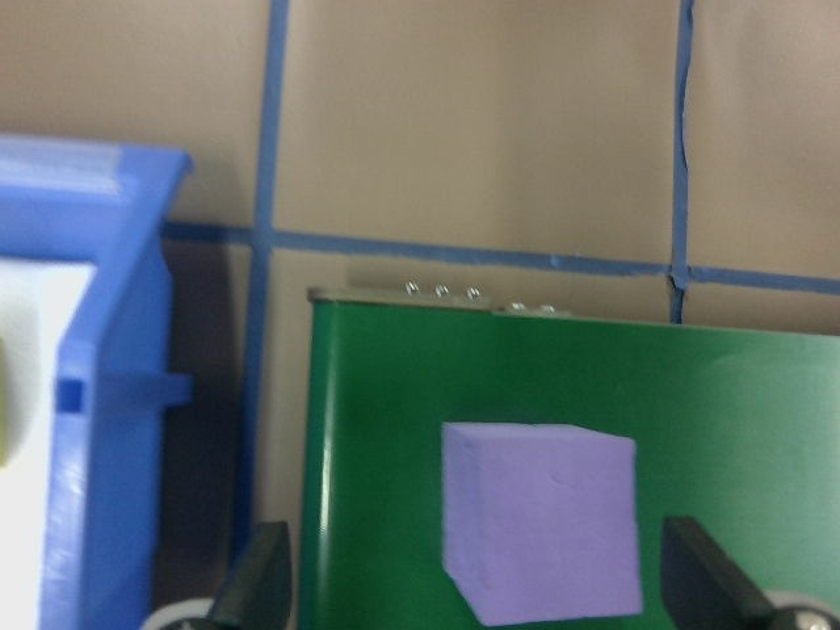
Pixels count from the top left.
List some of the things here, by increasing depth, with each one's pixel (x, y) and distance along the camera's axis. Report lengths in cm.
- blue plastic bin: [103, 205]; 25.7 cm
- green box: [736, 432]; 28.4 cm

